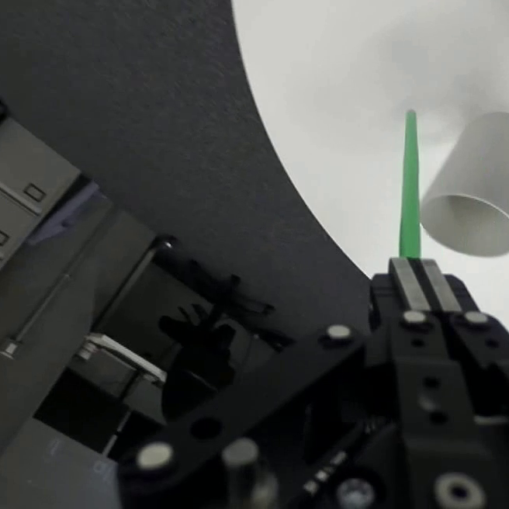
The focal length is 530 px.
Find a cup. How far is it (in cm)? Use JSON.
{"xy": [460, 220], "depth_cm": 49.0}
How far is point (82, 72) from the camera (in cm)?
219.9
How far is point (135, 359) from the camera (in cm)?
305.9
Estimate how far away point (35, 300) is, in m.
2.975
